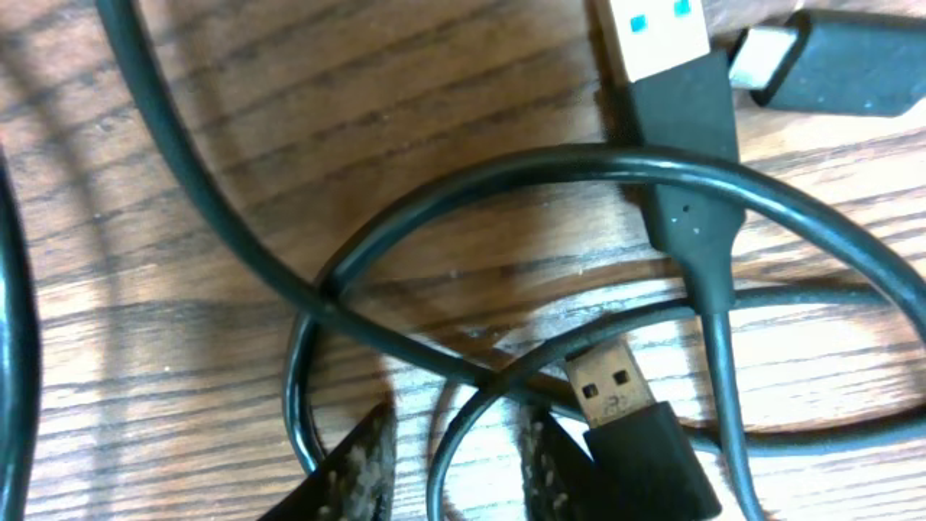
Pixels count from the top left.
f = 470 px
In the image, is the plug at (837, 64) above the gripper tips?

Yes.

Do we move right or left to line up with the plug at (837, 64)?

It's right for the plug at (837, 64).

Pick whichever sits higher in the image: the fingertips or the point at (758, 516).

The fingertips are higher in the image.

